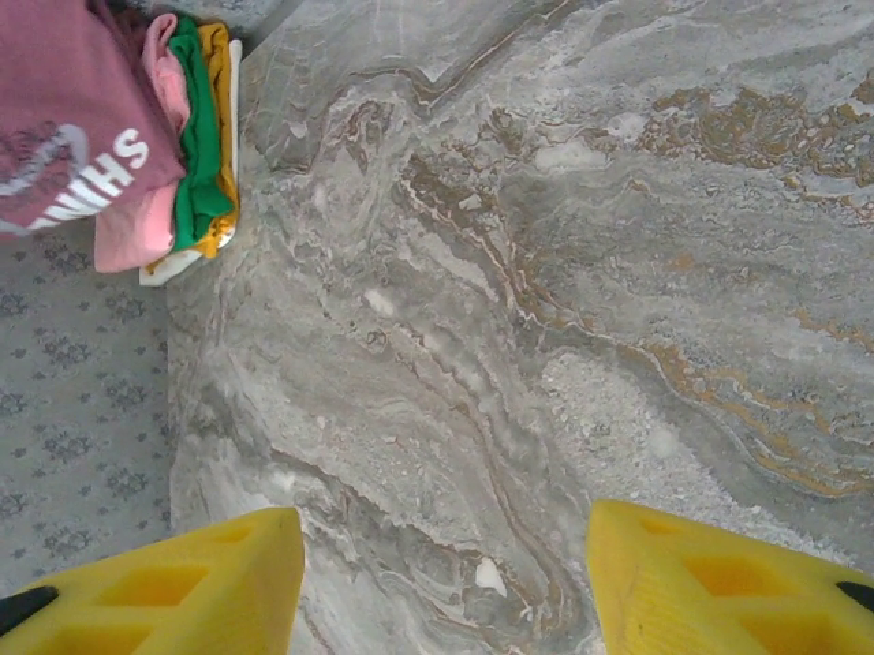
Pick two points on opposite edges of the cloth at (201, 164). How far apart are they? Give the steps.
Actual size: about 18.2 cm
Opposite edges: (200, 41), (202, 236)
Size in pixels = sqrt((202 - 200)^2 + (236 - 41)^2) = 195 px
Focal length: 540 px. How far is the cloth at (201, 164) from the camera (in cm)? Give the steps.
Depth = focal length * actual size / size in pixels = 540 * 18.2 / 195 = 50.4 cm
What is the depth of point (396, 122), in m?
0.342
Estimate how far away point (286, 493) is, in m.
0.444
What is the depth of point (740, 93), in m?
0.198
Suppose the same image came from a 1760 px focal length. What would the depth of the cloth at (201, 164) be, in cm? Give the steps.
Depth = focal length * actual size / size in pixels = 1760 * 18.2 / 195 = 164.3 cm
